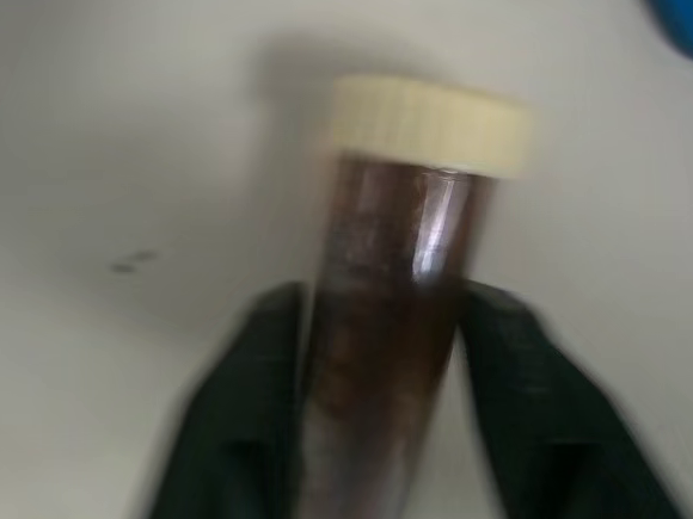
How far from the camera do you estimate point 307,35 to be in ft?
0.296

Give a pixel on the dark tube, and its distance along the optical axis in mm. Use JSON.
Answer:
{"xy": [392, 325], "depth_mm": 84}

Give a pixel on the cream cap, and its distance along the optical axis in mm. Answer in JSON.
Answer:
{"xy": [429, 124], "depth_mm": 76}

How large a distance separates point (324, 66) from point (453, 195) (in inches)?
1.44

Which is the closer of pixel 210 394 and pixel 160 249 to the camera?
pixel 210 394

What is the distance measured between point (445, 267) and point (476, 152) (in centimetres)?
2.0

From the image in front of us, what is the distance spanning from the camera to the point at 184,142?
0.096 meters

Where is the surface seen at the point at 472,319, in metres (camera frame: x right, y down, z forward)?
(0.023, 0.011, 0.088)

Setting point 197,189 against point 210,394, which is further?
point 197,189

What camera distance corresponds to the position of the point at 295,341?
0.084 metres

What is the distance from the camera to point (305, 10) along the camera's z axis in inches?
3.52

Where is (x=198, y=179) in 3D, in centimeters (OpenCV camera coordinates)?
(-3.1, -1.7, 9.7)

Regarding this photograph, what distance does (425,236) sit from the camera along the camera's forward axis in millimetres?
81

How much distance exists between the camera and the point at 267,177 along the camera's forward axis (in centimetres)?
9.5

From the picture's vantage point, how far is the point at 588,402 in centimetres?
6.9

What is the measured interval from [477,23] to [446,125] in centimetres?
2.9

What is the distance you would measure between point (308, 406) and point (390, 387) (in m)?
0.017

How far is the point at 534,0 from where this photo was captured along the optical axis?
0.292 ft
